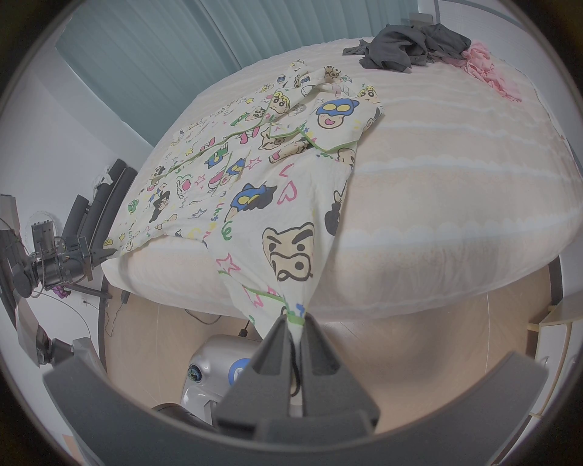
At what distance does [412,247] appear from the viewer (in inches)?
4.30

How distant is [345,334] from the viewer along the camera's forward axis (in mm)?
424

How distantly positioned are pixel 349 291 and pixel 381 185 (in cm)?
10.0

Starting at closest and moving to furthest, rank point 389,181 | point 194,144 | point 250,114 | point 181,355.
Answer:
point 389,181
point 250,114
point 194,144
point 181,355

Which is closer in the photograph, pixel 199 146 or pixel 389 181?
pixel 389 181

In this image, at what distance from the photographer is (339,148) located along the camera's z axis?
14.6 cm

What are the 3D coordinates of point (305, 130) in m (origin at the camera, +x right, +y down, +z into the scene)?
(0.016, -0.115, 0.157)

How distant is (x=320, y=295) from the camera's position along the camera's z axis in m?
0.131

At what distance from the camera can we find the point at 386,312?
0.136 metres

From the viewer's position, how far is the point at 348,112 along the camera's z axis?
14.7 centimetres

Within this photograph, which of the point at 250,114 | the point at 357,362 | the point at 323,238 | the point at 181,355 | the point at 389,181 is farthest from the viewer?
the point at 181,355

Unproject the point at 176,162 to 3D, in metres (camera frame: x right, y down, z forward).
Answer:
(-0.262, -0.161, 0.293)

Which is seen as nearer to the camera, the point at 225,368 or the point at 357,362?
the point at 225,368

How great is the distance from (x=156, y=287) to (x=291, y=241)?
0.279m

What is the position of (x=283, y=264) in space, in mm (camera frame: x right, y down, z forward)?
(-5, 19, 95)

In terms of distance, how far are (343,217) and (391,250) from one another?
1.94 inches

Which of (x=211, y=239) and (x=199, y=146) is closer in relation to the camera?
(x=211, y=239)

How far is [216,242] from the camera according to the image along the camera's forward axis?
0.137 meters

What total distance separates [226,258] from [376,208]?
5.35 inches

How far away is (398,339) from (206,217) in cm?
57.6

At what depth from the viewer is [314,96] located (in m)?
0.229

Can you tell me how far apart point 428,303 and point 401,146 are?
0.563 ft

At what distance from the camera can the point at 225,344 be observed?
1.068 ft
